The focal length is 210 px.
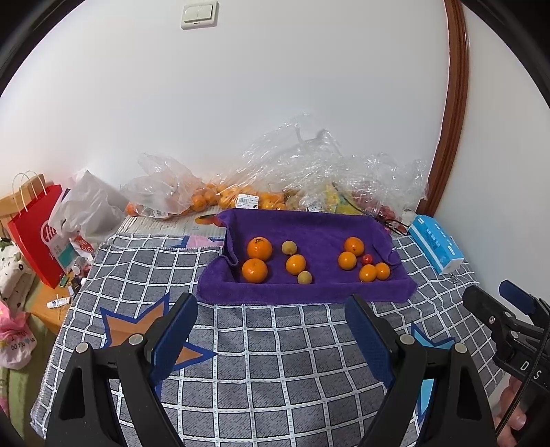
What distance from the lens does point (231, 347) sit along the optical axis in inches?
9.74

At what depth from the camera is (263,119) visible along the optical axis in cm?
46.4

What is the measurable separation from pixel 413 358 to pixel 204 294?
0.283 metres

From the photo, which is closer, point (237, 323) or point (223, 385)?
point (223, 385)

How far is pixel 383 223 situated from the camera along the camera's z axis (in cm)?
48.9

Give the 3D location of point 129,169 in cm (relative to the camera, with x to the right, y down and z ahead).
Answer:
(-40.9, -20.1, 48.7)

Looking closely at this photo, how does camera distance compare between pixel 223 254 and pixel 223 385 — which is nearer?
pixel 223 385

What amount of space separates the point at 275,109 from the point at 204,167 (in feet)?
0.781

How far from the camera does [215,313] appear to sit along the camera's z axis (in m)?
0.288

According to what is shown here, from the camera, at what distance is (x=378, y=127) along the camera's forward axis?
49.0cm

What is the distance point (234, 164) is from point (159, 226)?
0.225 meters

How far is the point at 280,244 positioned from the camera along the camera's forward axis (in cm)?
41.6

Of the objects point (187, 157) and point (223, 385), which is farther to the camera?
point (187, 157)

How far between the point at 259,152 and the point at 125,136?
0.384m

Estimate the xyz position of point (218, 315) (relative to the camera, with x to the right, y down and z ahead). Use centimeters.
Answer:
(-7.6, 11.1, 28.8)

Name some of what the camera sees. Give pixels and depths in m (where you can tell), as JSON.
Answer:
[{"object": "blue tissue pack", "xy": [436, 242], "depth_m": 0.381}, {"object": "red paper bag", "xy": [37, 233]}, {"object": "purple towel", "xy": [309, 225], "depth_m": 0.465}, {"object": "small red tomato", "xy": [367, 259], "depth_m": 0.379}]

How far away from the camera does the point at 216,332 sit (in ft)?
0.850

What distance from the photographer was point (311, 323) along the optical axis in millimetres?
292
